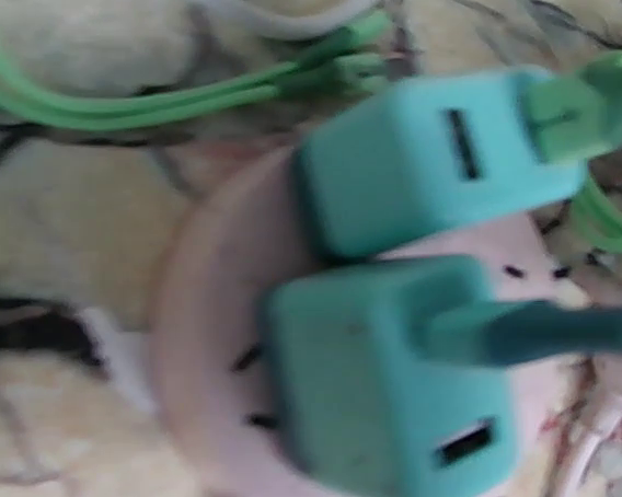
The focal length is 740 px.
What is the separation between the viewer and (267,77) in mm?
181

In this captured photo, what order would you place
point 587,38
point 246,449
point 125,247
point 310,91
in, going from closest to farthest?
1. point 246,449
2. point 125,247
3. point 310,91
4. point 587,38

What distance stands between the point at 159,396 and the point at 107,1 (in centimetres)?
9.6

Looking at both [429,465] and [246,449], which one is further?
[246,449]

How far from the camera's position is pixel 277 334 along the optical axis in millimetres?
135

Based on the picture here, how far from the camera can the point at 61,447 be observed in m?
0.153

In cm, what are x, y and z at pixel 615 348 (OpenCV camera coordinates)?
(3.6, 1.2, 7.9)

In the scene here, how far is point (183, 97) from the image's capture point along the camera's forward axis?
17.1 centimetres

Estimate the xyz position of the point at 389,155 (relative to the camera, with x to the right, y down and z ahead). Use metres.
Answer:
(0.013, -0.015, 0.119)

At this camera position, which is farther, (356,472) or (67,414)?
(67,414)

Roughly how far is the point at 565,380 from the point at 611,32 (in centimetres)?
13.3

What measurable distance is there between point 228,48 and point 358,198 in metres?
0.073

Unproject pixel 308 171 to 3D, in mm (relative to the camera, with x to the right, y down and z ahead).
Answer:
(-1, -15, 141)

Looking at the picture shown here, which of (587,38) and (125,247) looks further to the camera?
(587,38)

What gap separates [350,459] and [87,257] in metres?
0.077

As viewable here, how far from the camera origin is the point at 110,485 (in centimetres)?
15.7

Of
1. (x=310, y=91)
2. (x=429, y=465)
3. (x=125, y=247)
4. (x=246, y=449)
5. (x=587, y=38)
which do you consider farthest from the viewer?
(x=587, y=38)

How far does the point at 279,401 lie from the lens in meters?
0.141

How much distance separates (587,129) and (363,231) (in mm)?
43

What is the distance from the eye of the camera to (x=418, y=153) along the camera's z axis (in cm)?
11.5

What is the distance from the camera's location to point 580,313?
0.083 meters

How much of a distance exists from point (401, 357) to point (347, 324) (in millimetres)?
11

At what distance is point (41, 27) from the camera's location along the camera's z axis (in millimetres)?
159
